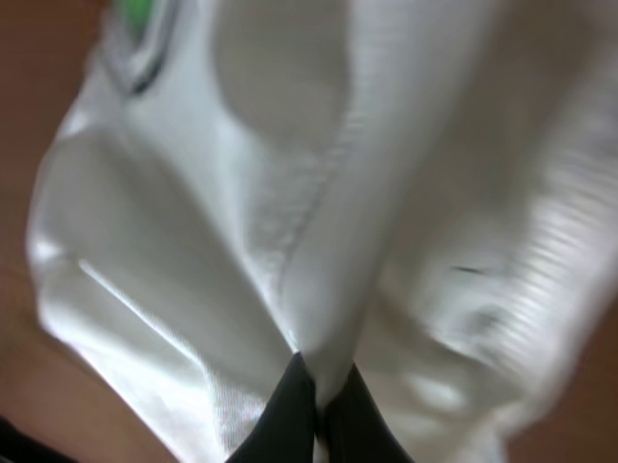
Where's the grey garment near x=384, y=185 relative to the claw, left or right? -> Right
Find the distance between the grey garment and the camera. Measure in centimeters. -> 16.0 centimeters
